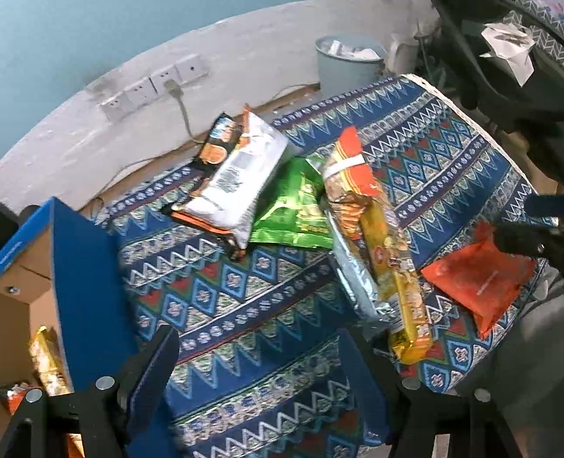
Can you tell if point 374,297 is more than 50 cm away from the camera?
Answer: No
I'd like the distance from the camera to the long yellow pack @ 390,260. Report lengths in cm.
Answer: 23.6 cm
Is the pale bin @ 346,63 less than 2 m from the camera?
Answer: Yes
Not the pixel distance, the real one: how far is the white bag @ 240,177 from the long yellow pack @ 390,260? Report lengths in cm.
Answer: 15.9 cm
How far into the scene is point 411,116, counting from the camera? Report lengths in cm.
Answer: 38.2 cm
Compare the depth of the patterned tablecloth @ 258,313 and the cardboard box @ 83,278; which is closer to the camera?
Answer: The cardboard box
